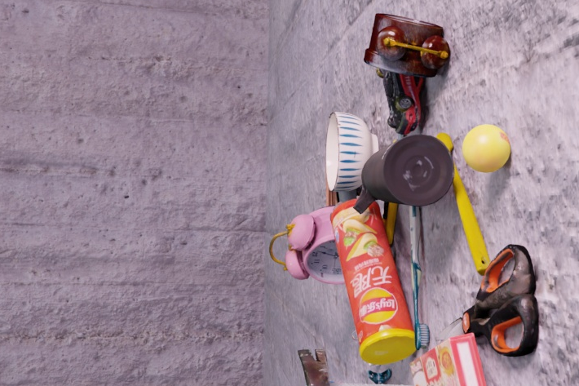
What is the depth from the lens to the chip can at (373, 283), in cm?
93.5
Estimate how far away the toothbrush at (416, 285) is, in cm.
86.6
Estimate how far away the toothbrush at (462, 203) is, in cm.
72.7
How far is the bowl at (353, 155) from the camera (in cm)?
110.5
